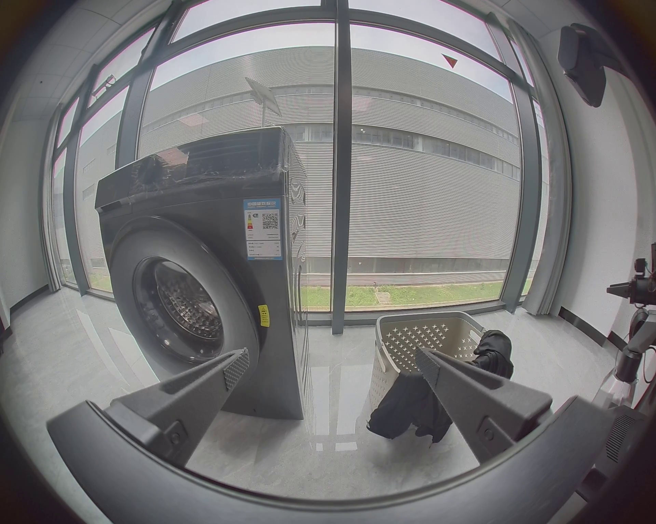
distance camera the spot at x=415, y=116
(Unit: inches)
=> 29.8 inches
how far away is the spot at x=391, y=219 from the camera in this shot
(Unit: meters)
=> 0.953 meters
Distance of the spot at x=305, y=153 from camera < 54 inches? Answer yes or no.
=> yes
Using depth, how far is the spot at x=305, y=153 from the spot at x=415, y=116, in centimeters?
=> 66.9 centimeters
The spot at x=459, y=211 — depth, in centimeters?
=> 94.2 centimeters
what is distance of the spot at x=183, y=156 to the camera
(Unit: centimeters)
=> 24.6 centimeters
